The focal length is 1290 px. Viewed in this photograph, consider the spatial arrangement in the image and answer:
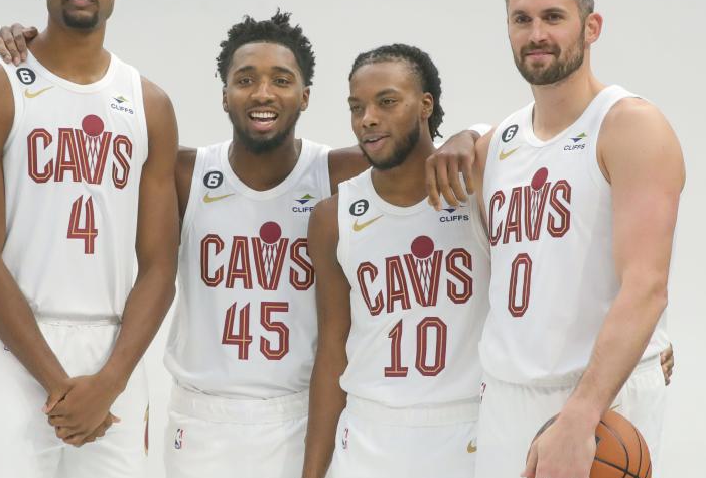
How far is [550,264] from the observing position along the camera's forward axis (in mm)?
2937

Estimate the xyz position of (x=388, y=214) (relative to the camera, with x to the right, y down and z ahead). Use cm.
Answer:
(9, -6, 332)

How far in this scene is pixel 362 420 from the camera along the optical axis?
128 inches

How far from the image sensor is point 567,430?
272cm

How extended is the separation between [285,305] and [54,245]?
2.10 ft

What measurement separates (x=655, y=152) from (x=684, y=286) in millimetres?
1937

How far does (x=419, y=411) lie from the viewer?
10.6 feet

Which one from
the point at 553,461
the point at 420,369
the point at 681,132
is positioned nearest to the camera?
the point at 553,461

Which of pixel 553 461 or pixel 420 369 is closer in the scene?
pixel 553 461

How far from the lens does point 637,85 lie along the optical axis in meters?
4.68

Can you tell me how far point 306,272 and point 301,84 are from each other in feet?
1.70

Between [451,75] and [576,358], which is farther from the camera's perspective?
[451,75]

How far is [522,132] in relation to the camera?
311 cm

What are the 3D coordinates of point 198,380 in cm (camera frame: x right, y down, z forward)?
(-41, 38, 341)

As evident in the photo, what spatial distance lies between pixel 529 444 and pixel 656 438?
0.29 meters

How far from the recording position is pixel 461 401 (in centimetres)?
322

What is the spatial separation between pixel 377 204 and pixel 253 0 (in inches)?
63.2

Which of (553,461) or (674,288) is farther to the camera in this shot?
(674,288)

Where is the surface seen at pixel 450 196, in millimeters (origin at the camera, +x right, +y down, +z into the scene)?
(234, -103, 3126)

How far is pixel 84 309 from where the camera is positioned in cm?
323

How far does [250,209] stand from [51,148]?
0.57 meters

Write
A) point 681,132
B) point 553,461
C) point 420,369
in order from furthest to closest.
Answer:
point 681,132 > point 420,369 > point 553,461

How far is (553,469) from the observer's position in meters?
2.71
